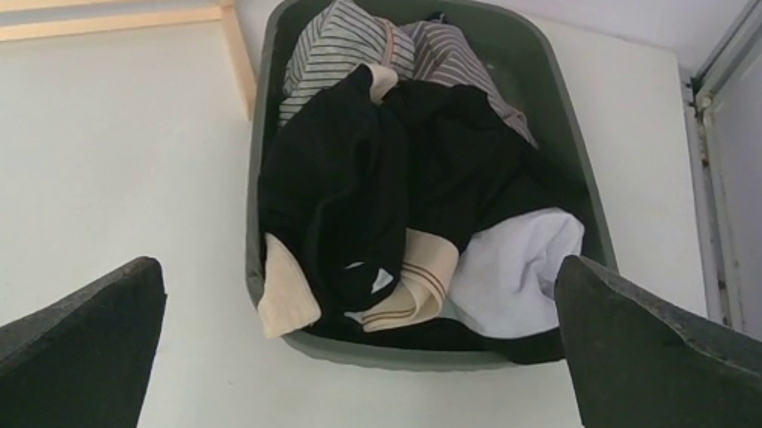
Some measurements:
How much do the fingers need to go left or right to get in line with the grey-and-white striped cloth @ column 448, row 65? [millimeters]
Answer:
65 millimetres right
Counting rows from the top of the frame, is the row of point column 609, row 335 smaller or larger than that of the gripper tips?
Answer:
Larger
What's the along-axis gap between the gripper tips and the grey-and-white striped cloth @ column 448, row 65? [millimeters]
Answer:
Roughly 309 millimetres
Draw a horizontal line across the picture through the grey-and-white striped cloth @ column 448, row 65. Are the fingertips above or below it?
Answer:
Below
